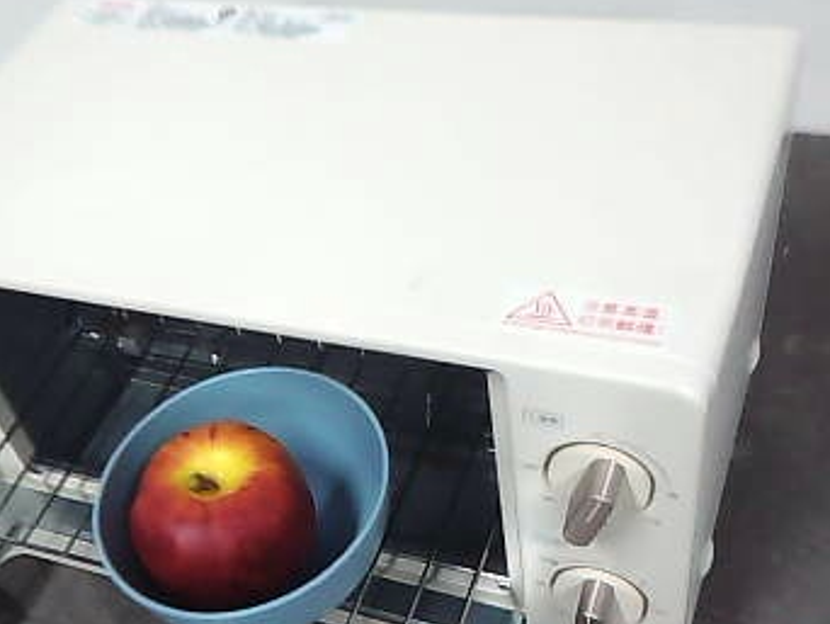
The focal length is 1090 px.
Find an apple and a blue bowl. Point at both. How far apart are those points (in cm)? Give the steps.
Apple: pixel (222, 520), depth ≈ 39.1 cm
Blue bowl: pixel (336, 438), depth ≈ 43.8 cm
Offset in the image plane ≈ 5.0 cm
Depth offset = 43.8 − 39.1 = 4.7 cm
Straight-line distance = √(offset in the image plane² + depth offset²) = √(5.0² + 4.7²) = 6.9 cm
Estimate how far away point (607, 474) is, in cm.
36.0
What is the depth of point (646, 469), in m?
0.361
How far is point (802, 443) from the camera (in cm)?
55.6
